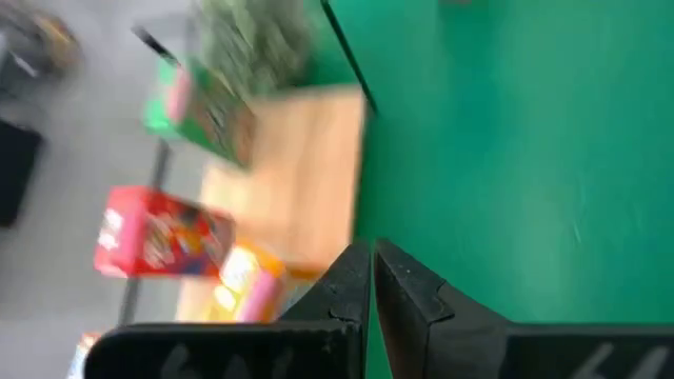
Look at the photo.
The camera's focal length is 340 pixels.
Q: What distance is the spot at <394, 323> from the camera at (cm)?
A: 7.8
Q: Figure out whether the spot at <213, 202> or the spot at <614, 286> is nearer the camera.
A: spot at <614, 286>
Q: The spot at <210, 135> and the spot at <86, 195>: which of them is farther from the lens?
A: spot at <86, 195>
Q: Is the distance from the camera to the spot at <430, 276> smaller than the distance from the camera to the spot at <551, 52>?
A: Yes.
